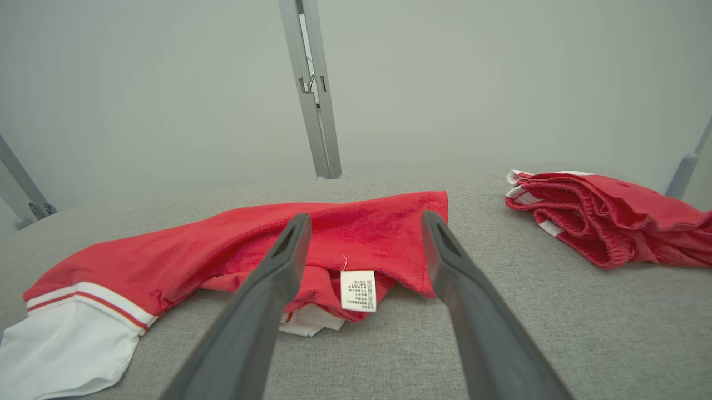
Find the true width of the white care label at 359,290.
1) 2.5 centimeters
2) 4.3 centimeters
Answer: 1
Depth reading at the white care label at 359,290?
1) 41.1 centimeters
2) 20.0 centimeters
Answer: 2
